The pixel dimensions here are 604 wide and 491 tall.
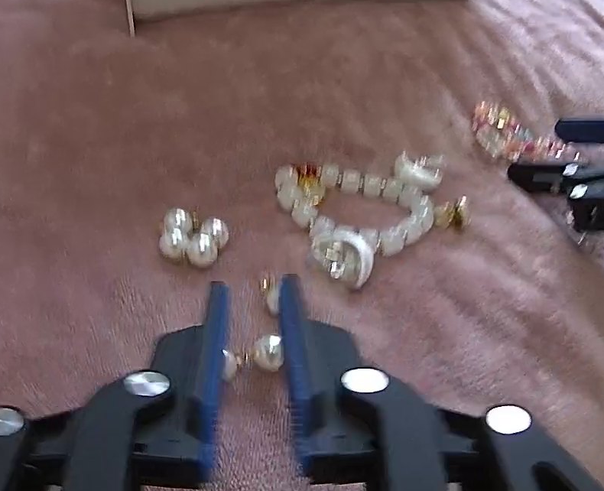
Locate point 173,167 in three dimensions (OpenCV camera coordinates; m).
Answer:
(-0.058, -0.035, 0.204)

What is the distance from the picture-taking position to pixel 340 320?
170mm

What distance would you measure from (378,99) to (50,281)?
0.628 ft

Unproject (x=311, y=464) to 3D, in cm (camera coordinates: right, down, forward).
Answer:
(0.2, 3.4, 6.8)

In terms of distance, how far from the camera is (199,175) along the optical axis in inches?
8.03

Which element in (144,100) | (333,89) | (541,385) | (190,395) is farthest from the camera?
(333,89)

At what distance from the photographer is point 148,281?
16.7cm

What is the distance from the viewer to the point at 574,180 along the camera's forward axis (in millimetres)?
204

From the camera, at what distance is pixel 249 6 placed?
11.22 inches

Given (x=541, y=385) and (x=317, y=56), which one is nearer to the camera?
(x=541, y=385)

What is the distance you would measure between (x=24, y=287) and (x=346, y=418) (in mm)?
136

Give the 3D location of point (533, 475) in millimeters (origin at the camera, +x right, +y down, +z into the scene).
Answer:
(36, 36, 60)

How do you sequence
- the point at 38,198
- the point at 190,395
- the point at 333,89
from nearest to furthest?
1. the point at 190,395
2. the point at 38,198
3. the point at 333,89

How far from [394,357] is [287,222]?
7.4 centimetres

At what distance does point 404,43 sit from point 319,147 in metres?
0.118

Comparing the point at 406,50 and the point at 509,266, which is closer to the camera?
the point at 509,266

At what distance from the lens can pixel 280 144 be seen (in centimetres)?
22.3

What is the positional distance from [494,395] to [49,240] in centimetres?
18.0

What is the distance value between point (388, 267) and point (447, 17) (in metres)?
0.231

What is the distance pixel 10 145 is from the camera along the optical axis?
194 millimetres

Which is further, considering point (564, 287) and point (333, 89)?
point (333, 89)

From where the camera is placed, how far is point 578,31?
35.4 cm

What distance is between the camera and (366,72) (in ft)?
0.856
